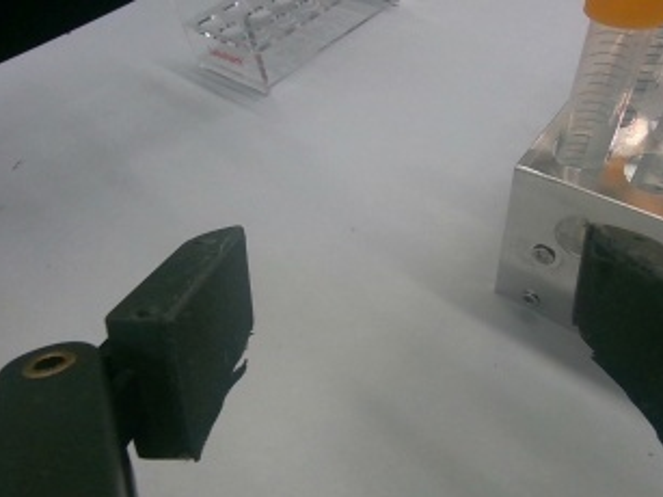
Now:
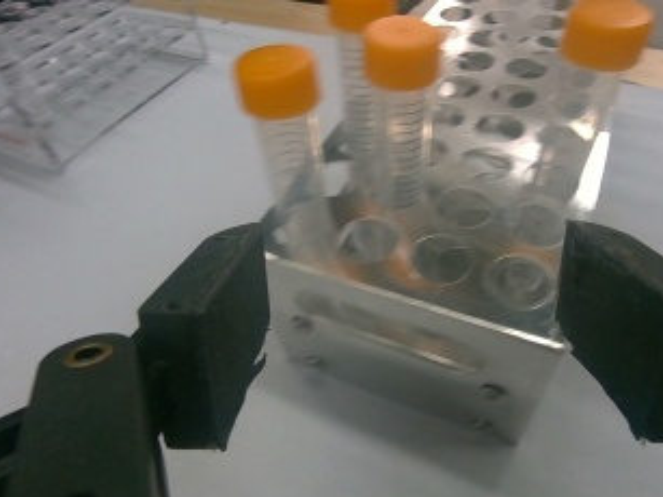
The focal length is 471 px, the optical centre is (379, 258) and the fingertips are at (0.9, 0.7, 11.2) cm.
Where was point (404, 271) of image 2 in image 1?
out of view
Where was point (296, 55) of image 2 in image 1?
out of view
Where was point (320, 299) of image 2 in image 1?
[590, 228]
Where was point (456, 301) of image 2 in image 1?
out of view
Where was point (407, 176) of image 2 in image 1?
out of view
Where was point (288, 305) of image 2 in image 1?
[540, 232]
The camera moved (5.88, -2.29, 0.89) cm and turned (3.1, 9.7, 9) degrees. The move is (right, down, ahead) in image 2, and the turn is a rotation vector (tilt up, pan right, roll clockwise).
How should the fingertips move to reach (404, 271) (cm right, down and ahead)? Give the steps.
Match in image 1: out of view, so can't triangulate
Depth by eye ≈ 13.9 cm
Right of the camera = (x − centre x) × depth ÷ focal length = (404 − 379) × 13.9 ÷ 471 = 0.7 cm
Down from the camera = (y − centre y) × depth ÷ focal length = (271 − 258) × 13.9 ÷ 471 = 0.4 cm
Offset = (right, down, depth) − fingertips = (0.7, 0.4, 13.9) − (0.9, 0.7, 11.2) = (-0.2, -0.3, 2.7) cm
Between the fingers? no
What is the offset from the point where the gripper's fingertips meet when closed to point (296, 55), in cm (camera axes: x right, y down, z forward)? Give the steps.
Match in image 1: out of view, so can't triangulate
Depth by eye ≈ 11.8 cm
Right of the camera = (x − centre x) × depth ÷ focal length = (296 − 379) × 11.8 ÷ 471 = -2.1 cm
Down from the camera = (y − centre y) × depth ÷ focal length = (55 − 258) × 11.8 ÷ 471 = -5.1 cm
Offset = (right, down, depth) − fingertips = (-2.1, -5.1, 11.8) − (0.9, 0.7, 11.2) = (-3.0, -5.8, 0.6) cm
Between the fingers? no
